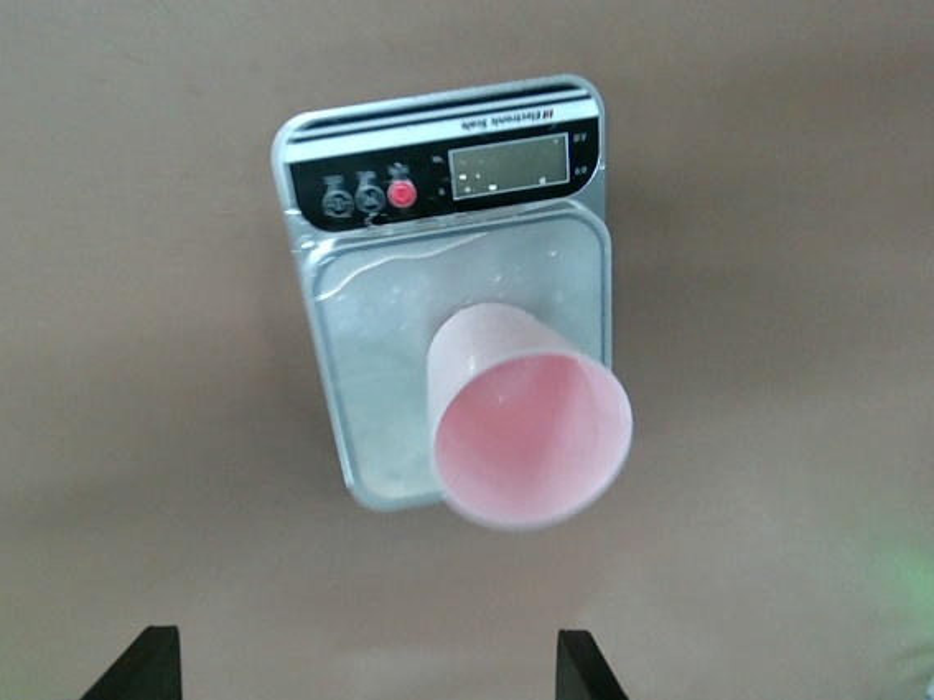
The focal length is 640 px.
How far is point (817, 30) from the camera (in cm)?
29.4
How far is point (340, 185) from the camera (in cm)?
28.3
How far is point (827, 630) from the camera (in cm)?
49.4
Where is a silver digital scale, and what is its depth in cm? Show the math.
Pixel: (374, 429)
Endpoints: (309, 316), (612, 272)
Size in pixels = sqrt((612 - 309)**2 + (316 - 272)**2) = 306 px
Actual size ~ 14.5 cm
Depth = focal length * actual size / size in pixels = 640 * 14.5 / 306 = 30.3 cm
